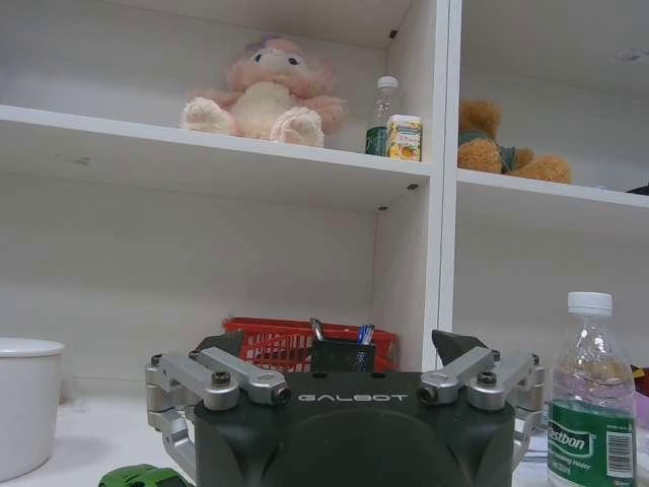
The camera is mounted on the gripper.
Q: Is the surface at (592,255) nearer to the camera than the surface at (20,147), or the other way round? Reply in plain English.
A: The nearer one is the surface at (20,147).
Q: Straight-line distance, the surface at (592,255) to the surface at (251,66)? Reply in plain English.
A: That's roughly 77.0cm.
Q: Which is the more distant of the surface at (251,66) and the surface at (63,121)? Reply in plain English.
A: The surface at (251,66), it's more distant.
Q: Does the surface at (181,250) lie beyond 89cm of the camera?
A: no
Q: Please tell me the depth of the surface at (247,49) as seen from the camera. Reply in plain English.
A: I'd estimate 69.6cm.
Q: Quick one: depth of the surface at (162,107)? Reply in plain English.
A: Maybe 72.0cm.
